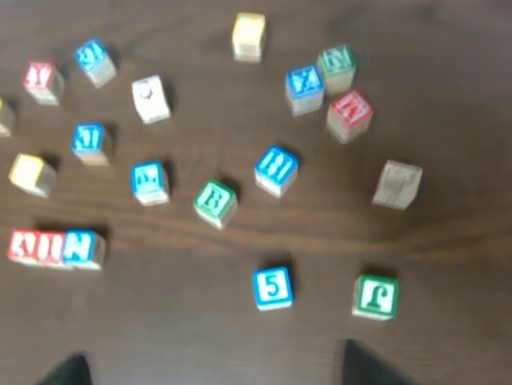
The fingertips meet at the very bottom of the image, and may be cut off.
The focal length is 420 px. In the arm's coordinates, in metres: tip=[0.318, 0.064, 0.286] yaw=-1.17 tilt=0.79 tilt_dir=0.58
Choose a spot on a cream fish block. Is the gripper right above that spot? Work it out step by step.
Cream fish block: at (32, 174)
Going straight down, the gripper lands at: (263, 382)
Error right in the picture ≈ -0.229 m
Error up in the picture ≈ 0.202 m
Picture right, in the arm's axes = (cos(yaw), sin(yaw)) = (cos(-1.17), sin(-1.17)) = (0.390, -0.921)
Picture up, in the arm's axes = (-sin(yaw), cos(yaw)) = (0.921, 0.390)
Move = error right * picture right + error up * picture up = -0.229 * (0.390, -0.921) + 0.202 * (0.921, 0.390) = (0.097, 0.290) m
Goal = tip + move = (0.318, 0.064) + (0.097, 0.290) = (0.415, 0.354) m
Distance to move = sqrt(0.097^2 + 0.290^2) = 0.306 m
Lined up (within 0.02 m)? 0.306 >= 0.02, so no
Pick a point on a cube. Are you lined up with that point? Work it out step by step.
Cube: at (376, 289)
Going straight down, the gripper lands at: (263, 382)
Error right in the picture ≈ 0.096 m
Error up in the picture ≈ 0.072 m
Picture right, in the arm's axes = (cos(yaw), sin(yaw)) = (cos(-1.17), sin(-1.17)) = (0.390, -0.921)
Picture up, in the arm's axes = (-sin(yaw), cos(yaw)) = (0.921, 0.390)
Move = error right * picture right + error up * picture up = 0.096 * (0.390, -0.921) + 0.072 * (0.921, 0.390) = (0.104, -0.060) m
Goal = tip + move = (0.318, 0.064) + (0.104, -0.060) = (0.422, 0.004) m
Distance to move = sqrt(0.104^2 + (-0.060)^2) = 0.120 m
Lined up (within 0.02 m)? 0.120 >= 0.02, so no
